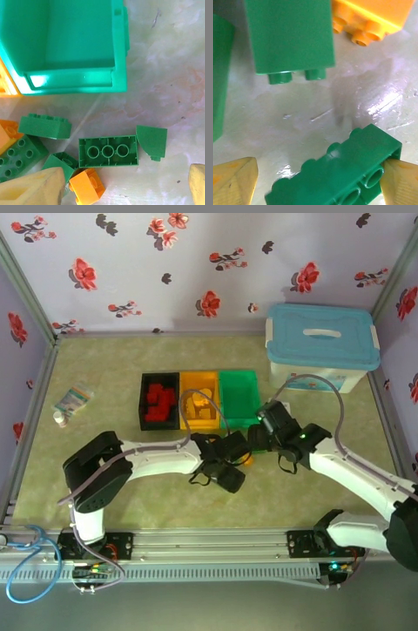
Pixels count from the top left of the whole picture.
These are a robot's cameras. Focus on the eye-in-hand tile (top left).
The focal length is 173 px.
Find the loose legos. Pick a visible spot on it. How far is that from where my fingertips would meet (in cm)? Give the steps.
Where the fingertips would meet: pixel (126, 174), depth ≈ 9.3 cm
Loose legos: pixel (44, 126), depth ≈ 18.7 cm
Forward = object depth − fingertip depth = 18.7 − 9.3 = 9.4 cm
Right of the fingertips ≈ -8.7 cm
Down from the fingertips ≈ -1.5 cm
Straight-line distance = √(forward² + right² + down²) = √(9.4² + (-8.7)² + (-1.5)²) = 12.9 cm
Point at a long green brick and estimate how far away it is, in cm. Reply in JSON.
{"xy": [108, 151], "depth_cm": 18.9}
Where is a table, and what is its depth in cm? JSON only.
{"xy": [201, 88], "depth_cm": 20.6}
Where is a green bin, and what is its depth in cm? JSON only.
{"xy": [120, 53], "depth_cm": 15.8}
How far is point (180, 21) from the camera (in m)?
0.223
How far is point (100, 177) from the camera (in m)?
0.201
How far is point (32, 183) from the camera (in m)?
0.072
